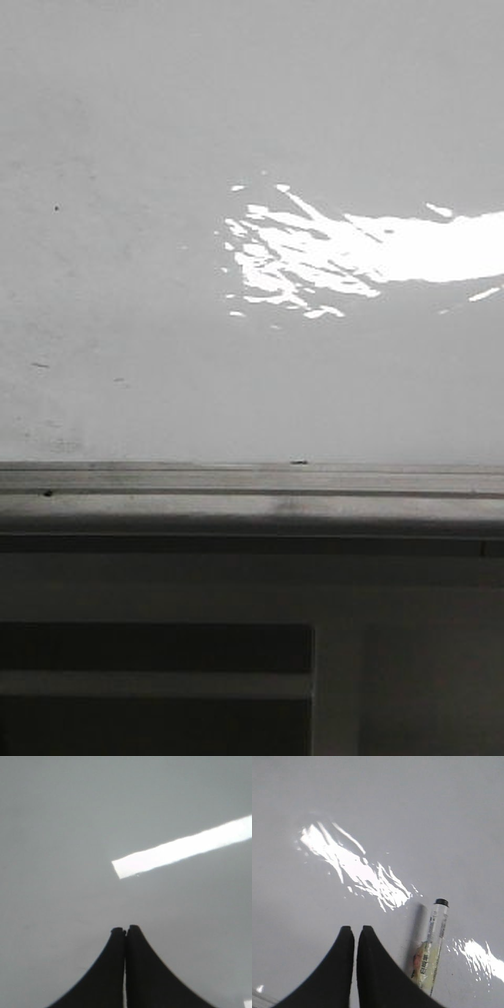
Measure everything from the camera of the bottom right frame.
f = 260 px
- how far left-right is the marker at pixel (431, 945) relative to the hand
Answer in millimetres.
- 79 mm right
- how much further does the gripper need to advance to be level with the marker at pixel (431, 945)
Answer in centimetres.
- 12.8 cm
